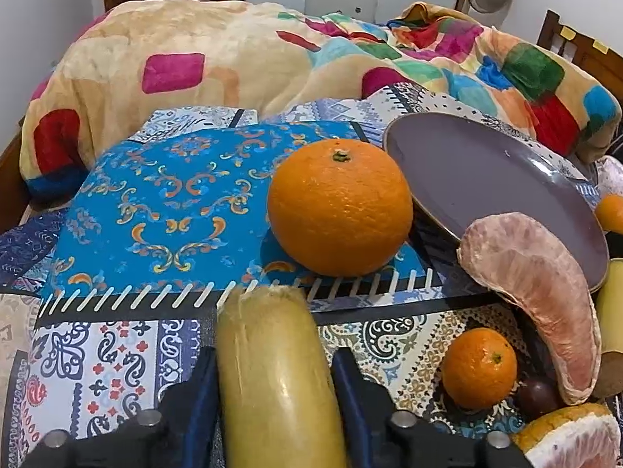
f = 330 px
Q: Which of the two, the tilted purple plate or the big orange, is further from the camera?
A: The tilted purple plate.
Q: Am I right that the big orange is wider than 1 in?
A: Yep.
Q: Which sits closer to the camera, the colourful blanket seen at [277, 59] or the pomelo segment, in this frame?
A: The pomelo segment.
